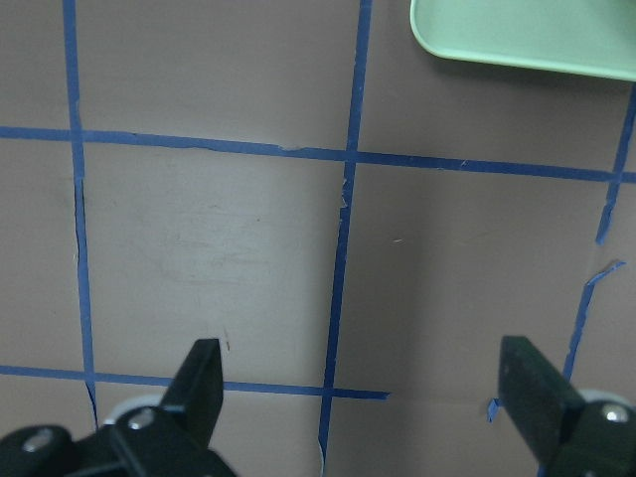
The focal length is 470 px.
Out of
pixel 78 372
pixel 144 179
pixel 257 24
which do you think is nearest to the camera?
pixel 257 24

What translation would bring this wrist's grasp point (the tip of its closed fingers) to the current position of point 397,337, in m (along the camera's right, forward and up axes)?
(0.058, 0.296, -0.060)

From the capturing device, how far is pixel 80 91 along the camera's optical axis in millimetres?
392

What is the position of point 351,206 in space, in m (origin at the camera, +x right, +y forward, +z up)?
(0.023, 0.420, 0.028)

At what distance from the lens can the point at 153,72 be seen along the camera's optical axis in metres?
0.39

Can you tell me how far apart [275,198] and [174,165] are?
9.3cm

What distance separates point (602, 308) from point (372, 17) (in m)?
0.35

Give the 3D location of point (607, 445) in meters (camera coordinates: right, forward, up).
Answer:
(0.054, 0.089, -0.040)

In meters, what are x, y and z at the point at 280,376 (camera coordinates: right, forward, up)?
(-0.046, 0.465, -0.139)

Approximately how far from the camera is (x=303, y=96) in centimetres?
39.5

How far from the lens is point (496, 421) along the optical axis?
0.48m

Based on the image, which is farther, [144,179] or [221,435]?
[221,435]

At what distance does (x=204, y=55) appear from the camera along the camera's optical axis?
38.6cm

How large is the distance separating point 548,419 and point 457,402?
1.290 feet

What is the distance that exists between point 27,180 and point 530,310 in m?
0.48

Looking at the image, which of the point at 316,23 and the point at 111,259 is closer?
the point at 316,23

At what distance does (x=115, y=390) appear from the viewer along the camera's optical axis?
467mm

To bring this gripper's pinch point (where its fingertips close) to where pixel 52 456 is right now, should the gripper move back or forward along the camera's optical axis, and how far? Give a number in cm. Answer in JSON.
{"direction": "back", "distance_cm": 7.1}

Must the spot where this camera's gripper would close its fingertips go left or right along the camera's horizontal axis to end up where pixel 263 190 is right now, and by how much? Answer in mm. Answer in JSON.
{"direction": "left", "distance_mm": 67}

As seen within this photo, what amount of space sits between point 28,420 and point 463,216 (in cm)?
48.3

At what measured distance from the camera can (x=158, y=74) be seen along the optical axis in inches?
15.32

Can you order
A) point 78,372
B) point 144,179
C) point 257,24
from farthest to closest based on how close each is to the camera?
point 78,372, point 144,179, point 257,24

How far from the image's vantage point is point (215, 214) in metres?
0.42

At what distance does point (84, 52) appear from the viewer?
0.38m

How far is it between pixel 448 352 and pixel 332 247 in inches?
6.24

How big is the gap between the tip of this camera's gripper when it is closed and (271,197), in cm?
27.4

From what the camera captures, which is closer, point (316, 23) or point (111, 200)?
point (316, 23)
